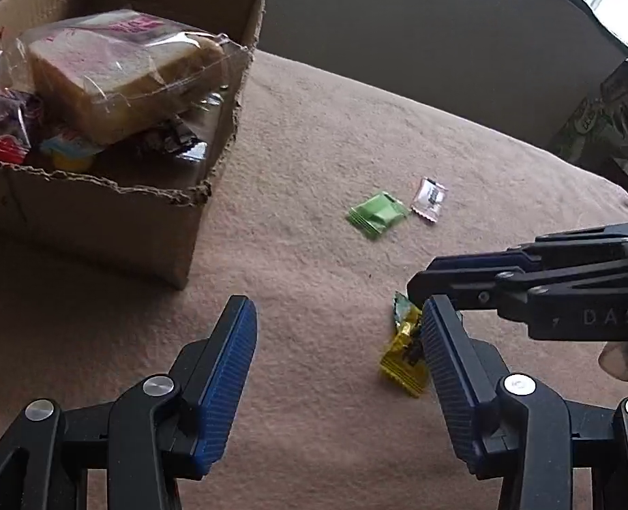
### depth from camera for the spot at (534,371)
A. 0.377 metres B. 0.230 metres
B.

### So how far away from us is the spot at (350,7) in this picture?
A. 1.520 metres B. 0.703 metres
B.

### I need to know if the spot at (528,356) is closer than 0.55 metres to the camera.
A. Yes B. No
A.

